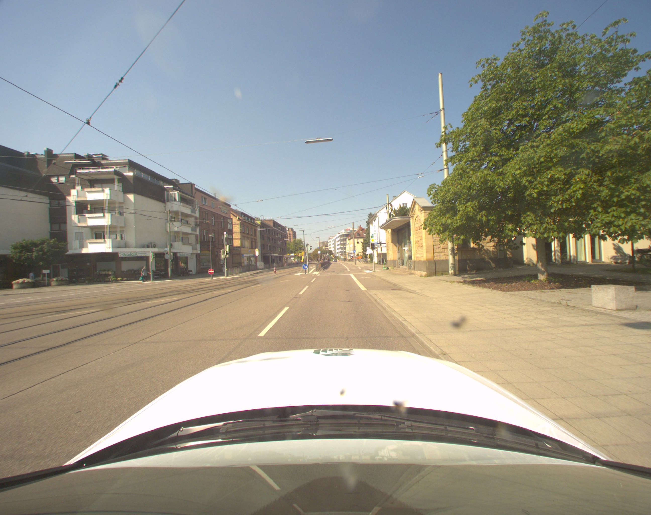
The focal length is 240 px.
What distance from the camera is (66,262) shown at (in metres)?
28.3

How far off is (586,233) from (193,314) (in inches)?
484

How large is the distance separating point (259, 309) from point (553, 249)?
65.0ft

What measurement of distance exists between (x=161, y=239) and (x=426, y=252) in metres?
33.4

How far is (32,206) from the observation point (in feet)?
87.9

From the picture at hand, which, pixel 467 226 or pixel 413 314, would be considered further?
pixel 467 226

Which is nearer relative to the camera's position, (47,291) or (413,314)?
(413,314)

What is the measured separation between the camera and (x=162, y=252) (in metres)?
30.5

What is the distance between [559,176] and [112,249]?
1418 inches

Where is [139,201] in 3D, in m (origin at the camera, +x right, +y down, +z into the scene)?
(-22.84, -6.48, 29.13)

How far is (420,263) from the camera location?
1681 cm

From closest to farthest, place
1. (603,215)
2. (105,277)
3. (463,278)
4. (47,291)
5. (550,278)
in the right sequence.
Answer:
1. (603,215)
2. (550,278)
3. (463,278)
4. (47,291)
5. (105,277)

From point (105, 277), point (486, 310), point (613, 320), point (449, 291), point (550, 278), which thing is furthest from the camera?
point (105, 277)

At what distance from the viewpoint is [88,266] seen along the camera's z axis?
28.2 metres

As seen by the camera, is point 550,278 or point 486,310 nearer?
point 486,310

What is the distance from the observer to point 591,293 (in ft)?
19.0

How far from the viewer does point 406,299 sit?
8.50 m

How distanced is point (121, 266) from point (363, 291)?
3082cm

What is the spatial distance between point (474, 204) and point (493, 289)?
3.46m

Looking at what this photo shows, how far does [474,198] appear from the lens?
30.6 feet

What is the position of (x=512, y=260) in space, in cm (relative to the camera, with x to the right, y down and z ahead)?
(1164, 31, 1554)

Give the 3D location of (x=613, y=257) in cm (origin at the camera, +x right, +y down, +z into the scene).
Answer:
(1795, 10, 1544)

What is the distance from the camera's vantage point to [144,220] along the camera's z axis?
29.7m
